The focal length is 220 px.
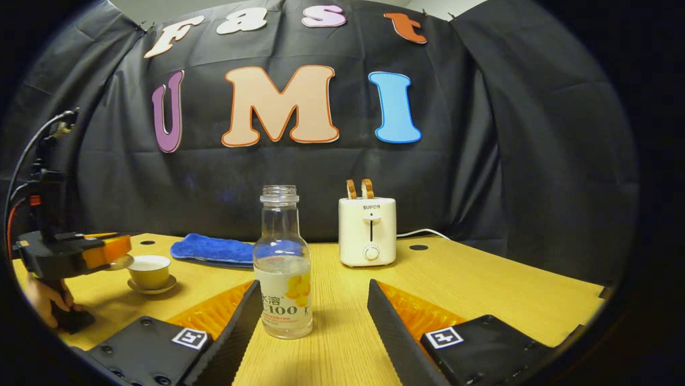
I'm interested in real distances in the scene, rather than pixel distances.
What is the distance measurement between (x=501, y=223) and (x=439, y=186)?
1.338ft

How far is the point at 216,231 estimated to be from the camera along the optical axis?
2.295 ft

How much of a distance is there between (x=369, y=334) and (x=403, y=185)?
24.39 inches

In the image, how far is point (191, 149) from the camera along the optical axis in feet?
2.14

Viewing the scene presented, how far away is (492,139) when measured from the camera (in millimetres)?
773

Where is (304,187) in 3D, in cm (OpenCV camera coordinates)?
(-13.4, -2.1, 73.8)

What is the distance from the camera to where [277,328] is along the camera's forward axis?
218 millimetres

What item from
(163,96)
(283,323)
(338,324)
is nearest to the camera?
(283,323)

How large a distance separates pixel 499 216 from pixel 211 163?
1.23 meters

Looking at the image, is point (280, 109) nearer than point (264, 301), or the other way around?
point (264, 301)

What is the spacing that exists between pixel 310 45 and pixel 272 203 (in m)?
0.88

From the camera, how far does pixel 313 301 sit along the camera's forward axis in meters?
0.35

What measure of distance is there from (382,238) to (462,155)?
58.1 centimetres

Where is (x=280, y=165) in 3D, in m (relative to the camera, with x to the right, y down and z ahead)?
(-0.217, -0.111, 0.723)

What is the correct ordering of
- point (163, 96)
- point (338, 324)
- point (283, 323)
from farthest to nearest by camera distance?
1. point (163, 96)
2. point (338, 324)
3. point (283, 323)

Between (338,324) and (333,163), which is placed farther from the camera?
(333,163)

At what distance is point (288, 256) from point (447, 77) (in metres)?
1.04

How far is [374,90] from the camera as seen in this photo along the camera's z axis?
753mm

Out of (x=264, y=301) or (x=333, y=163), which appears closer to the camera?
(x=264, y=301)

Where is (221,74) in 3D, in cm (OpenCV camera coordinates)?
(-47.7, -55.6, 64.2)

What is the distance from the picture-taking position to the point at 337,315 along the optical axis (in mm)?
296

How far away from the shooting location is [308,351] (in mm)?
197

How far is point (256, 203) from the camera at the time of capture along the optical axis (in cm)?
71.6
